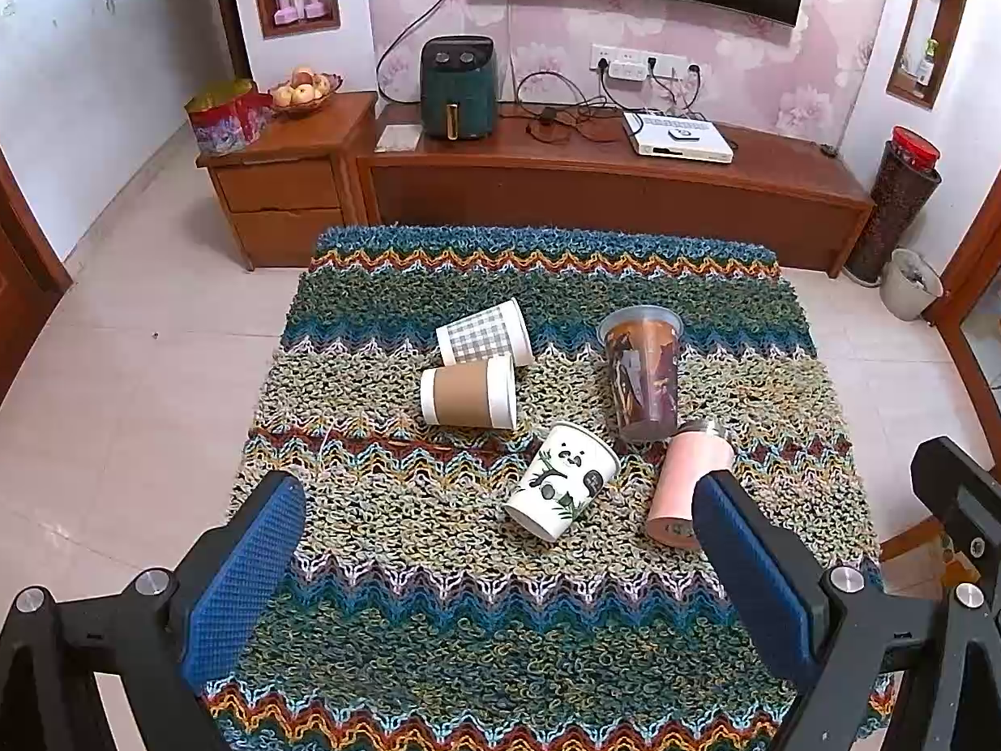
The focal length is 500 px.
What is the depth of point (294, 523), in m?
0.105
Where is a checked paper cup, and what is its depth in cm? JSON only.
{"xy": [483, 336], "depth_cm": 46.9}
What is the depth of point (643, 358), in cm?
44.1
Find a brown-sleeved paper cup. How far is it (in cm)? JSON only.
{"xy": [469, 393], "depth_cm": 43.1}
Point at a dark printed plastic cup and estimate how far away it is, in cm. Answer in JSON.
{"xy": [643, 379], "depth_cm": 43.2}
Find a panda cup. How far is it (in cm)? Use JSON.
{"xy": [562, 481], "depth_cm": 37.5}
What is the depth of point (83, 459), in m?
1.093
